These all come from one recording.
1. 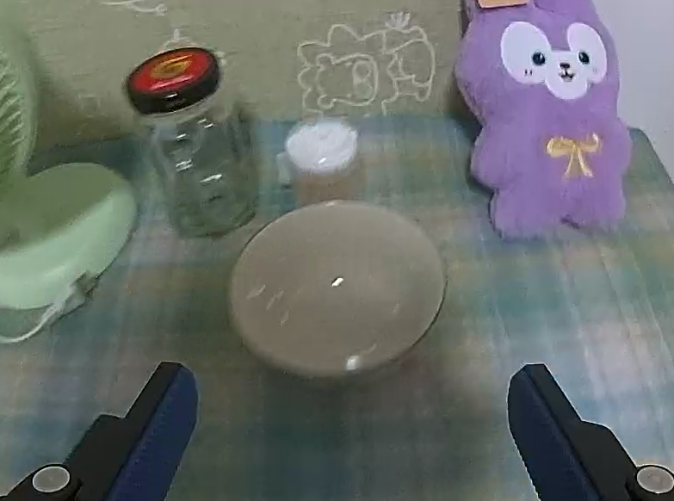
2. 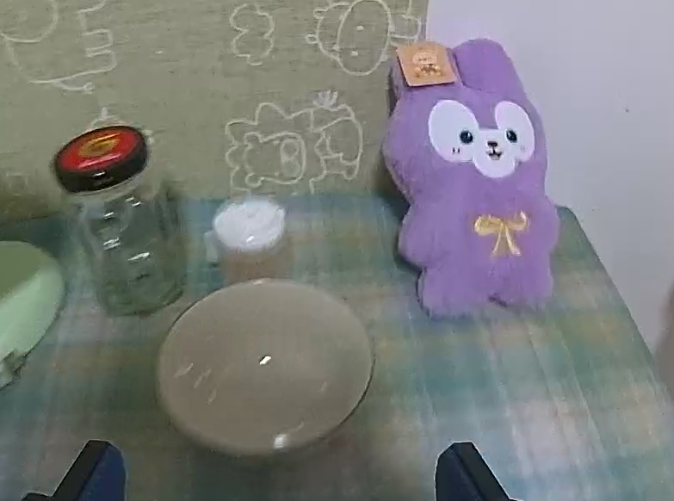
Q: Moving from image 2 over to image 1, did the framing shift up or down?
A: Down.
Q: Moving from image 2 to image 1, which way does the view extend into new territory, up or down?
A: Down.
